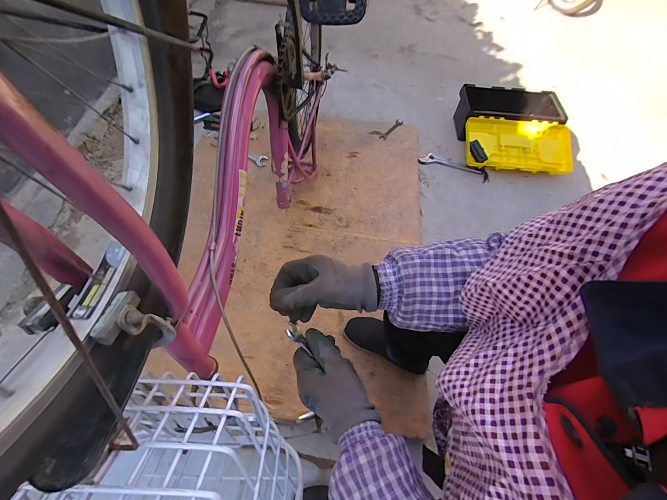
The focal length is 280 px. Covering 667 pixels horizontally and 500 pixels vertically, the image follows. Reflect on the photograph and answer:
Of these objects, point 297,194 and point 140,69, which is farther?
point 297,194

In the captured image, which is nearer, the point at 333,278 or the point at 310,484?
the point at 333,278

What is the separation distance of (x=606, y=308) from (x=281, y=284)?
0.320 metres

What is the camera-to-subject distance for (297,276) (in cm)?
38.7

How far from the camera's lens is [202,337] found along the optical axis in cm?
41.8

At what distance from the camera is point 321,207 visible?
44.07 inches

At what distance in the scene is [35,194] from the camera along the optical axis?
1011 mm

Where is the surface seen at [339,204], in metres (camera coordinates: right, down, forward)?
(0.025, -0.180, 1.120)

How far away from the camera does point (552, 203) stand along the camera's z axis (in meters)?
1.179

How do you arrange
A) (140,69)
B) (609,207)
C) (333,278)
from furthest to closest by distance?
(333,278)
(140,69)
(609,207)

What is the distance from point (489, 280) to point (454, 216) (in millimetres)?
925

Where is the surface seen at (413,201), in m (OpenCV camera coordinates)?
(0.326, -0.197, 1.162)

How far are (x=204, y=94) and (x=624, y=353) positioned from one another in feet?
5.733

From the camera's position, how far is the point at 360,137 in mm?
1322

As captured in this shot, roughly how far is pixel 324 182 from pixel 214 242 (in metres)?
0.806

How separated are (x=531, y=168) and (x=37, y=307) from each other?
153.8cm

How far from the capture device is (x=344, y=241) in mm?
1039

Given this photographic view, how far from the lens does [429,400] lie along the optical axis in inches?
30.66

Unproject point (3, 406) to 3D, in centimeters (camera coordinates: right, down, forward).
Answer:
(-18.7, 8.9, 16.2)

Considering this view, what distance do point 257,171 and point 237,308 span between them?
0.601 metres

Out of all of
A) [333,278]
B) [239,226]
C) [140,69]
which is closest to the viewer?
[140,69]

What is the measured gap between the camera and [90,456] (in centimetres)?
20.7

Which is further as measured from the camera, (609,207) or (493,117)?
(493,117)
